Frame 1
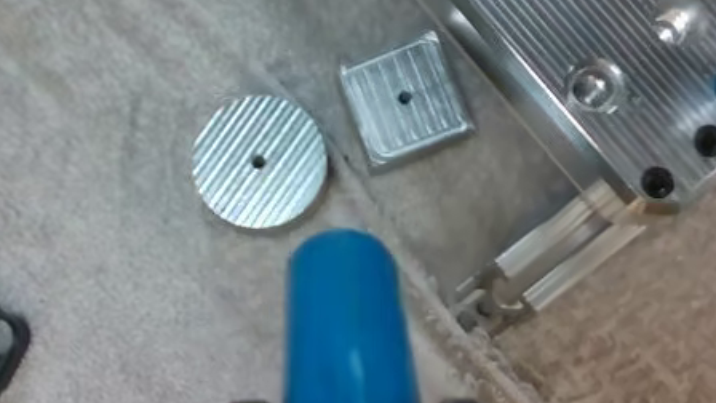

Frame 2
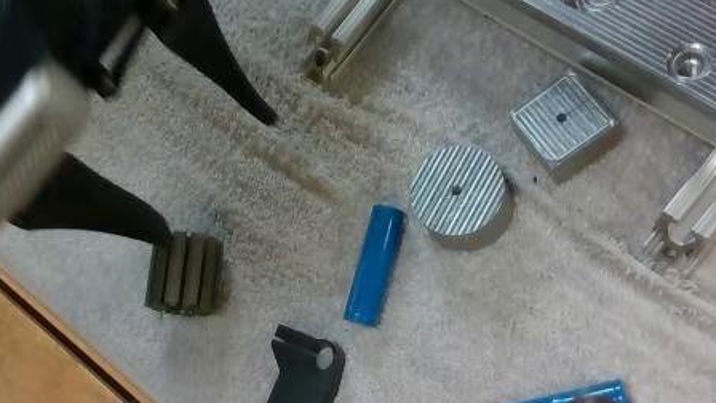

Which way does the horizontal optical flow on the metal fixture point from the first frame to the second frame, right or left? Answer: Right
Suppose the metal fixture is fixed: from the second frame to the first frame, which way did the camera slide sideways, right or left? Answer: Right
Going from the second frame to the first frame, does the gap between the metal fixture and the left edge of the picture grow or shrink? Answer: Shrink
